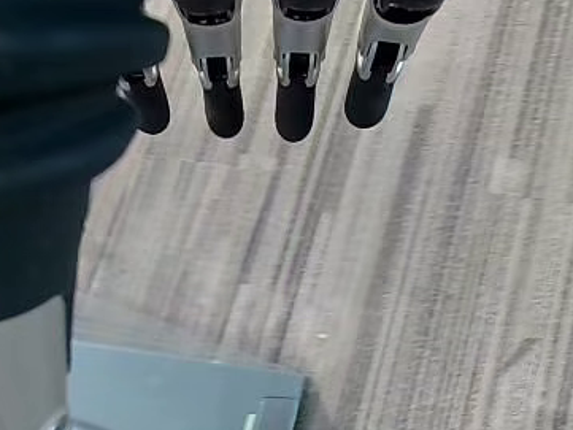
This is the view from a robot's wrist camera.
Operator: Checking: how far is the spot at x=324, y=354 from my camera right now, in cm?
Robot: 59.6
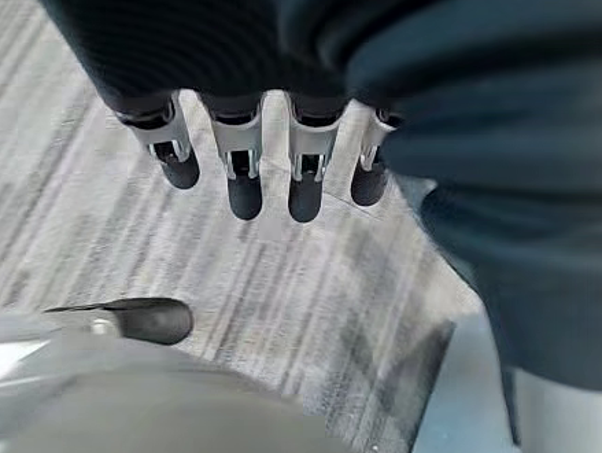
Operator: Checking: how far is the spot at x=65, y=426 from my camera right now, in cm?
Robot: 12.2
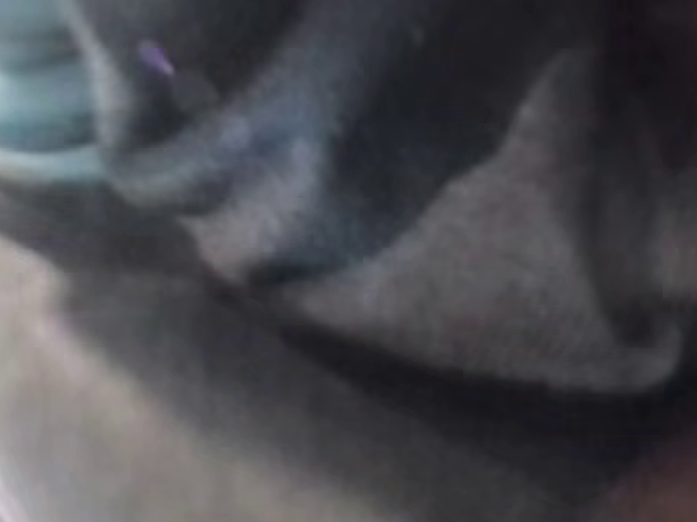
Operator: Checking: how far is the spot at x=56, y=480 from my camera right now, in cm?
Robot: 7.0
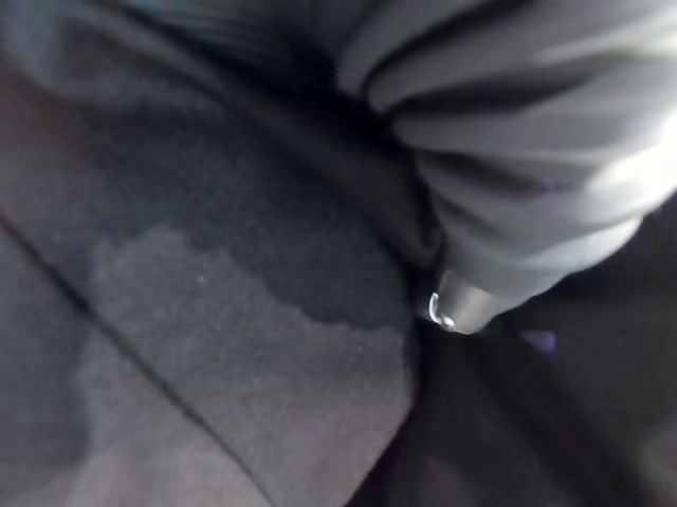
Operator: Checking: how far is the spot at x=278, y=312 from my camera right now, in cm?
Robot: 8.0
